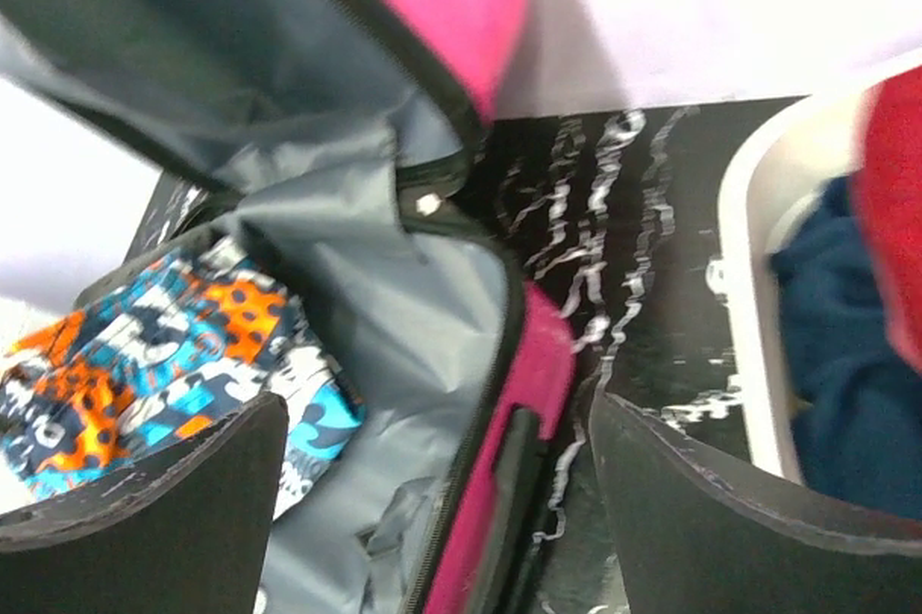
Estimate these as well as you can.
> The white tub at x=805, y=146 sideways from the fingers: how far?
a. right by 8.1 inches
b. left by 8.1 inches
a
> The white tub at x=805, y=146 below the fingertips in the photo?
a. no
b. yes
a
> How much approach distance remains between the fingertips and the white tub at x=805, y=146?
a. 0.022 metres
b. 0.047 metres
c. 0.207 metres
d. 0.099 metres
c
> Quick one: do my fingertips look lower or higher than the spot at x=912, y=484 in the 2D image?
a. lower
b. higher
b
